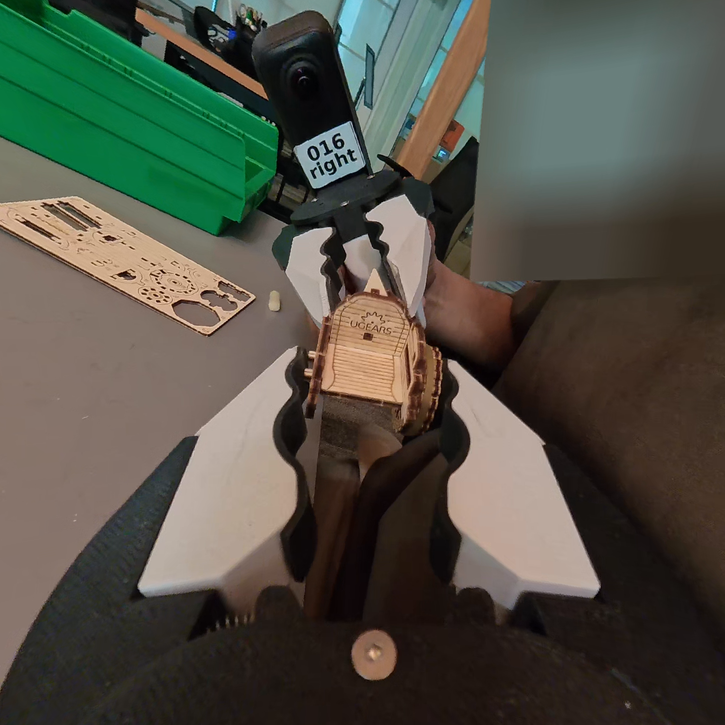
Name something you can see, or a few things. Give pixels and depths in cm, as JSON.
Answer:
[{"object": "grey table", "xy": [49, 432], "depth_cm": 17.9}, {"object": "green bin", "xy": [88, 102], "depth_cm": 36.9}, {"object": "punched-out plywood sheet", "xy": [107, 259], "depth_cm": 30.2}]

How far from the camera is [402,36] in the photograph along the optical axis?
498.3 cm

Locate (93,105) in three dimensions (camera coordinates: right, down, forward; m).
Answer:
(-0.235, -0.222, 0.370)

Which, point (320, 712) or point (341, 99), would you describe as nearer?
point (320, 712)

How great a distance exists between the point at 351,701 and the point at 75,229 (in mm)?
374

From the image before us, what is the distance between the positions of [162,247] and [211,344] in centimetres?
13.0

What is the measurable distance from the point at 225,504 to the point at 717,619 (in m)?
0.158

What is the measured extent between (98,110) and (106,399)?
0.308 m

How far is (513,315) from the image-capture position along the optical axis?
392mm

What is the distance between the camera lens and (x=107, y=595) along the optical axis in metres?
0.059

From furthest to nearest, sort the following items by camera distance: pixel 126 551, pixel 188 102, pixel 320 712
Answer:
pixel 188 102, pixel 126 551, pixel 320 712

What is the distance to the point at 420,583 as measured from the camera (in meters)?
0.175

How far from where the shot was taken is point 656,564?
0.199 ft

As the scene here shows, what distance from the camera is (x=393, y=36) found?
5154 mm

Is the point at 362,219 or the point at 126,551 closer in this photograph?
the point at 126,551

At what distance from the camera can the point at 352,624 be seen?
5.1 cm

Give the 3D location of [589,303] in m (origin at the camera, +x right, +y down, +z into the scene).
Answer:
(0.152, -0.038, 0.251)

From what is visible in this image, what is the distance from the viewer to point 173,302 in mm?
299
